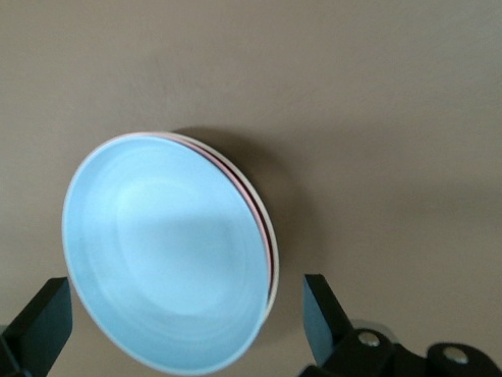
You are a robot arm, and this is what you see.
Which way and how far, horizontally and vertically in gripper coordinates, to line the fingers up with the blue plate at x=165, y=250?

left: 3.0 centimetres / down: 5.8 centimetres

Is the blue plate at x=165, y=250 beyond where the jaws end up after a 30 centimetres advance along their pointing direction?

no

